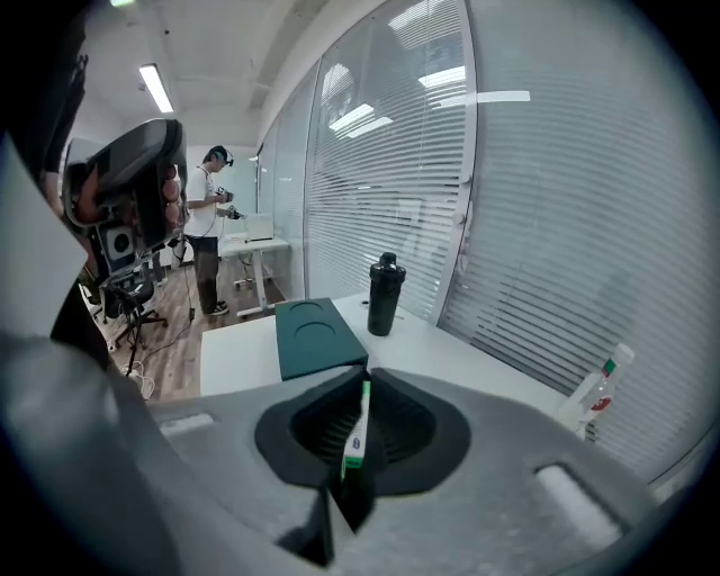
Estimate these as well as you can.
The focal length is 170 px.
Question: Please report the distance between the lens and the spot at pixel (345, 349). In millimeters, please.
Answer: 299 mm.

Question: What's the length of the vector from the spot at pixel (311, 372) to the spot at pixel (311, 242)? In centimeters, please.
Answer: 108.5 cm.

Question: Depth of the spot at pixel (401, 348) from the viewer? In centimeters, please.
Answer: 41.0 cm.

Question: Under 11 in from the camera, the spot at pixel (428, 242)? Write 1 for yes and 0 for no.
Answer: 0

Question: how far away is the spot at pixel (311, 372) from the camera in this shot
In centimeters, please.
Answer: 24.3 cm.

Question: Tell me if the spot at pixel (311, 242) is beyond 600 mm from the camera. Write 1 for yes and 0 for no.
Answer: 1

